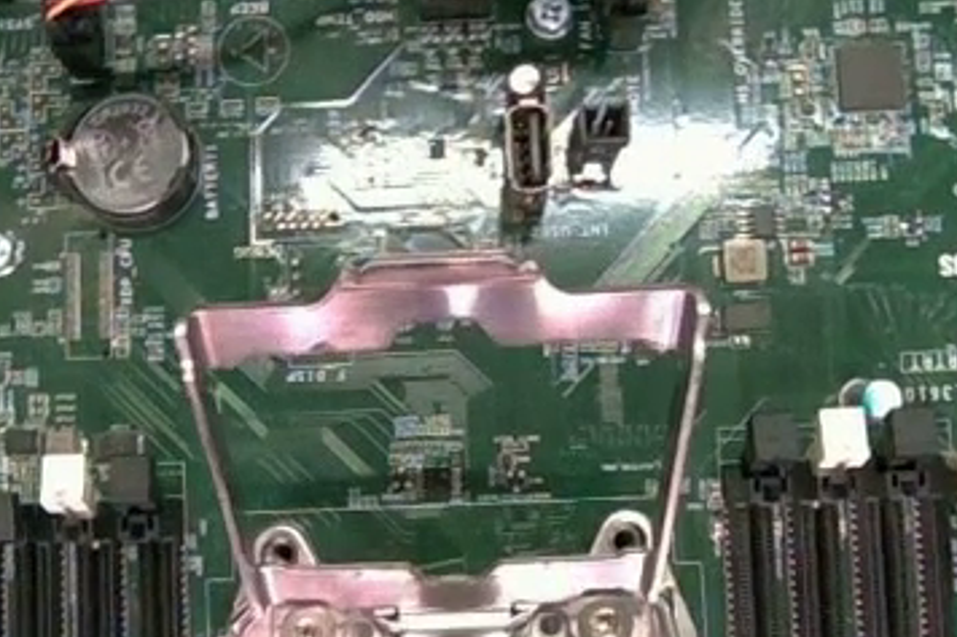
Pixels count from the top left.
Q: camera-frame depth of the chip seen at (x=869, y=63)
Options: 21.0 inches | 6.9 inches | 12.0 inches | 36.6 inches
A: 6.9 inches
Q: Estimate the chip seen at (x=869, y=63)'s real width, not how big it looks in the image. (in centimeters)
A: 1.2 centimeters
